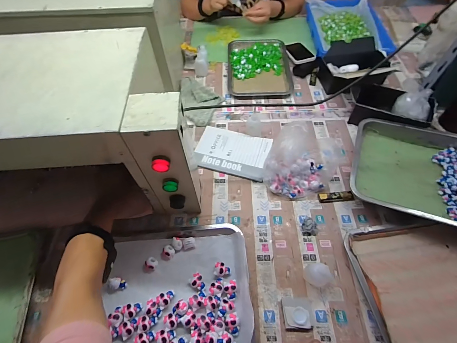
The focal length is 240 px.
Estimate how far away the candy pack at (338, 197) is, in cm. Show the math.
Edges: (318, 198), (353, 196)
Physical span ≈ 8.4 cm
Span in the image = √((353 - 318)² + (198 - 196)²) = 35 px
Distance from the camera = focal length · physical span / span in the image = 240 · 8.4 / 35 = 57.6 cm
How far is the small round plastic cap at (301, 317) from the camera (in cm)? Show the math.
Edges: (300, 306), (300, 325)
Physical span ≈ 3.4 cm
Span in the image = 325 - 306 = 19 px
Distance from the camera = focal length · physical span / span in the image = 240 · 3.4 / 19 = 42.9 cm
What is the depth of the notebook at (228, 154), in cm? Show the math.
Edges: (196, 145), (265, 162)
Physical span ≈ 19.2 cm
Span in the image = √((265 - 196)² + (162 - 145)²) = 71 px
Distance from the camera = focal length · physical span / span in the image = 240 · 19.2 / 71 = 64.9 cm
